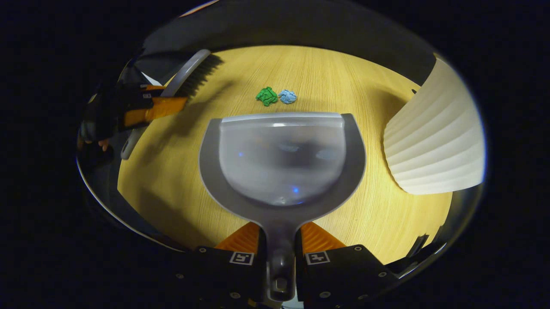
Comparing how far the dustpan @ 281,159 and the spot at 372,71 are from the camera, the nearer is the dustpan @ 281,159.
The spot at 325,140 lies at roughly 16.6 centimeters from the camera.
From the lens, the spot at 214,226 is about 16.5 centimeters away.
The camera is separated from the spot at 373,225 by 15.1 centimeters.
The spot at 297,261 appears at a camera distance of 6.5 centimeters.
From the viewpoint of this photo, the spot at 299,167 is 16.4 centimeters away.
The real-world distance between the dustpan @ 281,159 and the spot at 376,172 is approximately 15.5 centimeters.
